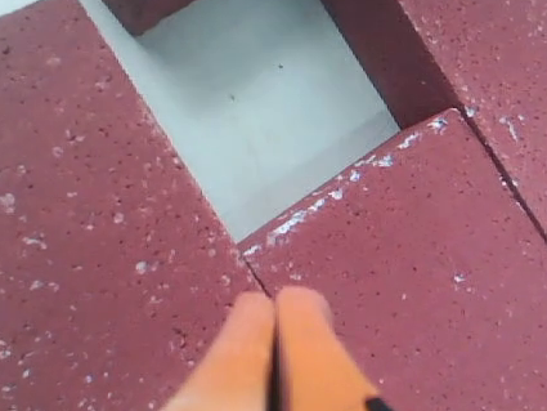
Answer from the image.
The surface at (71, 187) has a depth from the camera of 20.9 cm.
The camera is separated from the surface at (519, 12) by 29.4 cm.
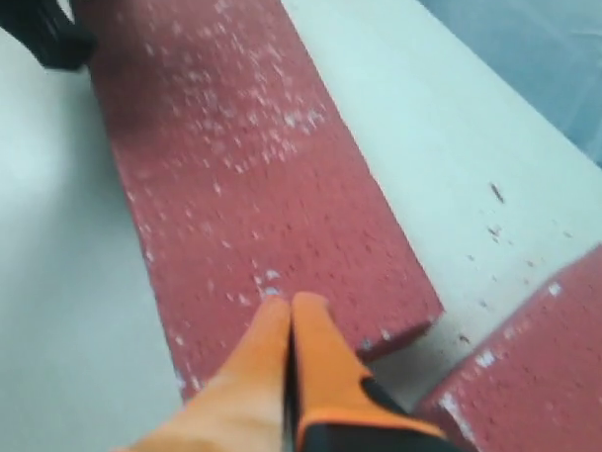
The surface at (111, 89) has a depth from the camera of 24.2 cm.
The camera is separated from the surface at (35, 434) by 22.4 cm.
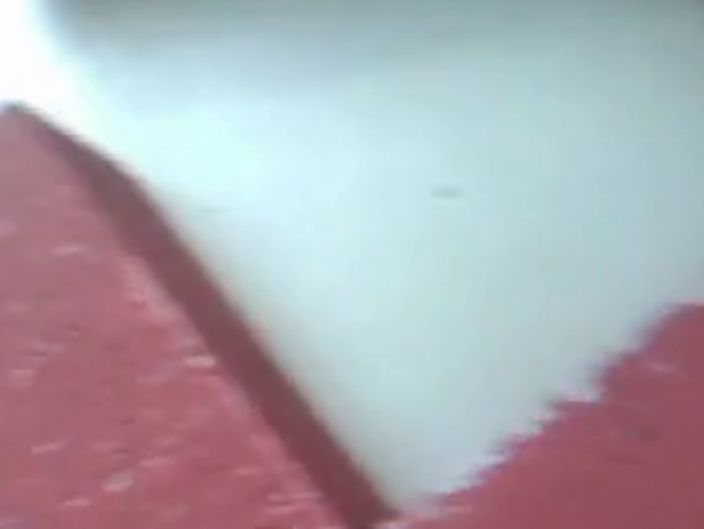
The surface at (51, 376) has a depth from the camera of 21.9 cm.
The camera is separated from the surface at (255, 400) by 21.4 cm.
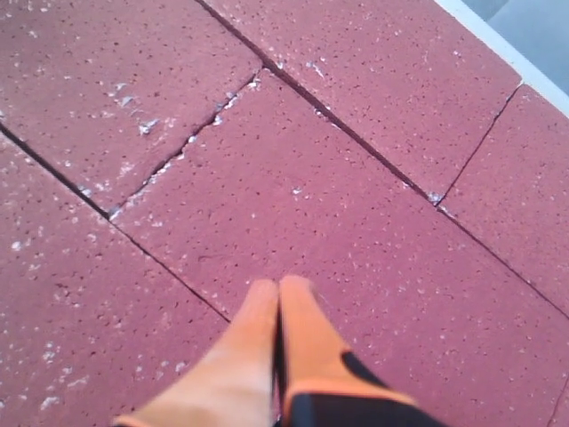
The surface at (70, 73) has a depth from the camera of 21.7 cm.
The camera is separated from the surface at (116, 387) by 18.3 cm.
